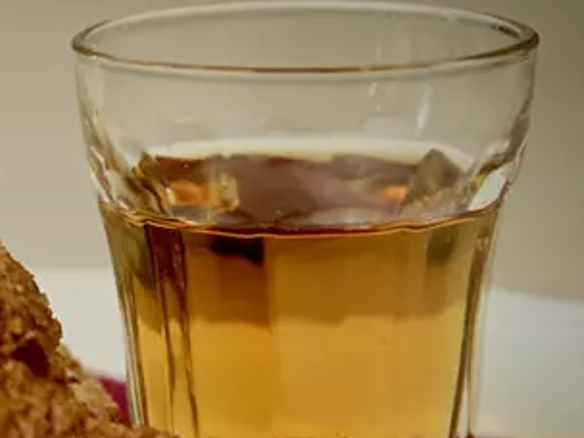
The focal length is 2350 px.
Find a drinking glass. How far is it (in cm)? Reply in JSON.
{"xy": [308, 252], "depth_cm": 33.4}
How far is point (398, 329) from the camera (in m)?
0.339
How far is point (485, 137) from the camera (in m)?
0.340
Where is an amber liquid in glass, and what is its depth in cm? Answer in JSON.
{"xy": [302, 317], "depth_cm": 33.7}
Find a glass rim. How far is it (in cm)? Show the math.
Location: (371, 70)
Opposite edges: (72, 43), (536, 35)
Size in the image = √((536 − 72)² + (43 − 35)²) = 464 px
True size ≈ 6.8 cm
Depth = focal length × true size ÷ size in the image = 2350 × 6.8 ÷ 464 = 34.4 cm
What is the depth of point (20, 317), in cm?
30.9
